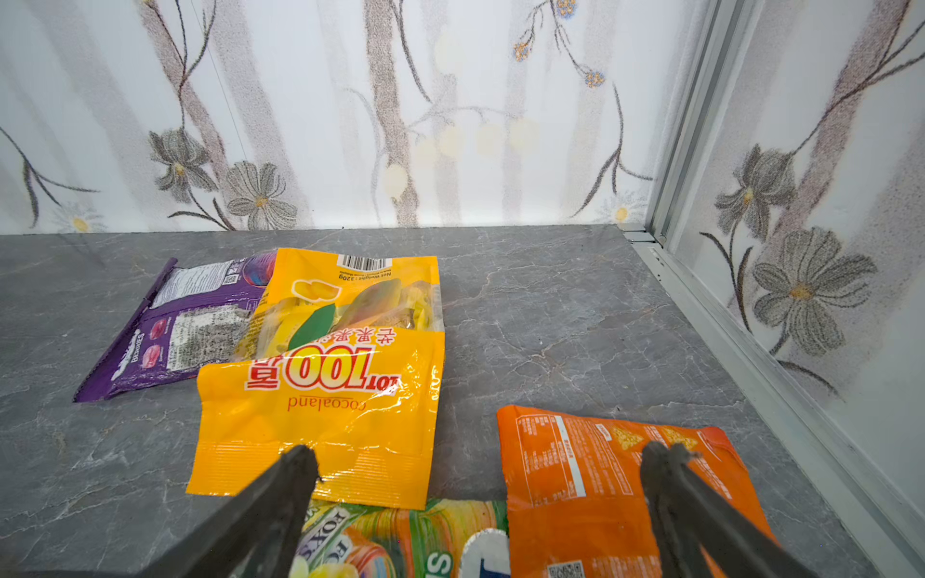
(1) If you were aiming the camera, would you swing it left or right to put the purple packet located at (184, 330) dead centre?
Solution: left
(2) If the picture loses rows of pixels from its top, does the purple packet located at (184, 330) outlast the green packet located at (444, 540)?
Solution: no
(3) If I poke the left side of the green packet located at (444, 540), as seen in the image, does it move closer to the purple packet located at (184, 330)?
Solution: no
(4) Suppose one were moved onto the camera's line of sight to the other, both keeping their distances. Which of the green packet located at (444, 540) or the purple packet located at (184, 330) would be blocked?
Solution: the purple packet
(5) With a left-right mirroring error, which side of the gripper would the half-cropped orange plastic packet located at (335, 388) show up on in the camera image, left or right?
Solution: right
